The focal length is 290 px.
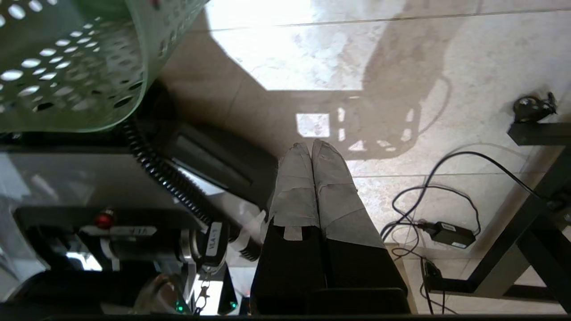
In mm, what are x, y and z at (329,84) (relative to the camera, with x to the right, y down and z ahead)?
(83, -145, 546)

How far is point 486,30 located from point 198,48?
496 millimetres

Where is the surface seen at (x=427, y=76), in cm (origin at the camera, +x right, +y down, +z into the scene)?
(26.4, -15.8, 53.4)

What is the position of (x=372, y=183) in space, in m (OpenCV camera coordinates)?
(0.215, 0.057, 0.710)

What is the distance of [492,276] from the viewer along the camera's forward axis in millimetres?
722

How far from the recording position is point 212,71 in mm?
535

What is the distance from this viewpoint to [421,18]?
0.472 metres

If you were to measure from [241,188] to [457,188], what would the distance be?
1.863 ft

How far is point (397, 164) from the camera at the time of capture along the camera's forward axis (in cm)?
67.0

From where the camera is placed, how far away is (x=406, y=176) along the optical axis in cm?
68.9

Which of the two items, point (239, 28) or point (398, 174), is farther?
point (398, 174)

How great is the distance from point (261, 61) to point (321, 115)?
16.0 cm

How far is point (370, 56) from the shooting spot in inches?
20.17

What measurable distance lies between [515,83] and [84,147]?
74.0 cm

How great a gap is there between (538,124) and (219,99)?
1.956 feet

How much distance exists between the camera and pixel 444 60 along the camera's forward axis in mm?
514

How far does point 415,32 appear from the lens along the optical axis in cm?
48.6

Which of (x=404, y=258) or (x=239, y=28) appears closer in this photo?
(x=239, y=28)

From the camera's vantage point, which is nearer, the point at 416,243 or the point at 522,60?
the point at 522,60

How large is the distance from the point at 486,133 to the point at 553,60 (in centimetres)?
16.2

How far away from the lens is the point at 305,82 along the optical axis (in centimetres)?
54.4
